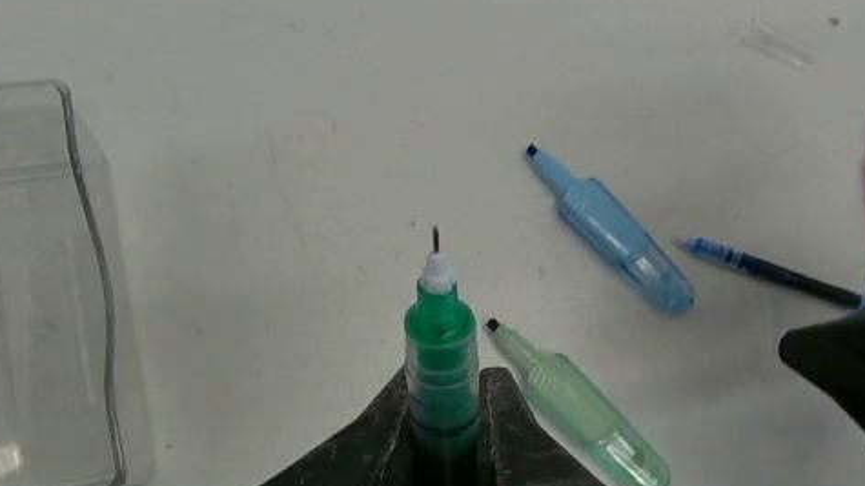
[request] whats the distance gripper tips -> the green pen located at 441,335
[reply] 6.1 cm
